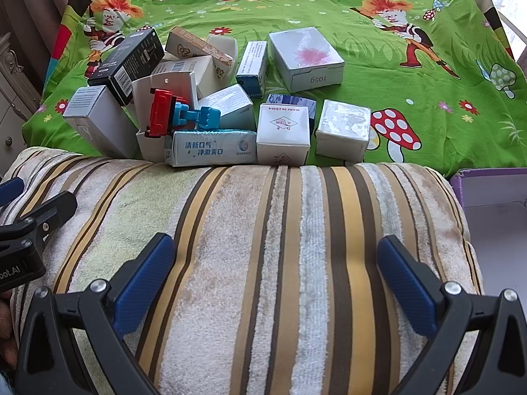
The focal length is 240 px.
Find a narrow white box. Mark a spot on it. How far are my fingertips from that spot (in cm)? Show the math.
Where the fingertips would meet: pixel (278, 231), depth ≈ 12.9 cm
Narrow white box: pixel (282, 125), depth ≈ 18.7 cm
Ahead = object depth - fingertip depth = 18.7 - 12.9 = 5.8 cm
Right of the fingertips ≈ 0.4 cm
Down from the fingertips ≈ -6.7 cm
Total distance = √(ahead² + right² + down²) = √(5.8² + 0.4² + (-6.7)²) = 8.9 cm
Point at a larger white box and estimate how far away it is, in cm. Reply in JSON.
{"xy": [308, 63], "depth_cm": 24.0}
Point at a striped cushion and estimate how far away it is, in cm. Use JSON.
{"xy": [273, 325], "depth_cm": 7.6}
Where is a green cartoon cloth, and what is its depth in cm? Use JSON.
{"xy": [430, 64], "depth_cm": 30.1}
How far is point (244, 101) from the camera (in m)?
0.204
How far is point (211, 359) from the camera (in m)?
0.064
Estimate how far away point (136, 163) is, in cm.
17.5
